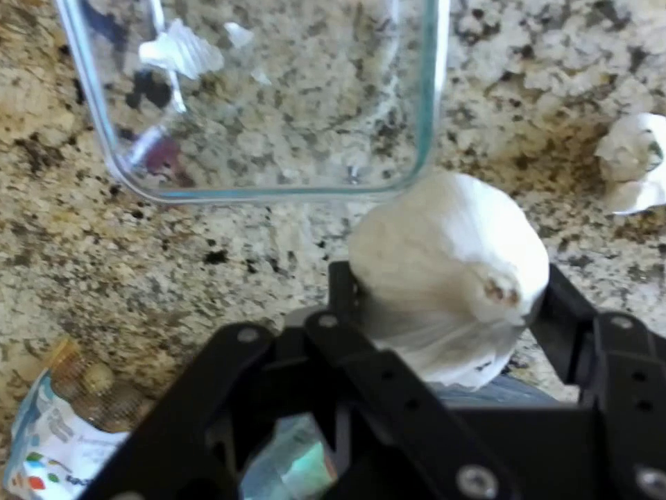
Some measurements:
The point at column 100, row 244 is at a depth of 363 millimeters.
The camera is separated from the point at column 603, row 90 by 271 millimeters.
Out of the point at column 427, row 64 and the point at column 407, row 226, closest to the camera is the point at column 407, row 226.
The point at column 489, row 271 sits 144 millimeters from the camera.
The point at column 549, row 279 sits 150 millimeters from the camera.
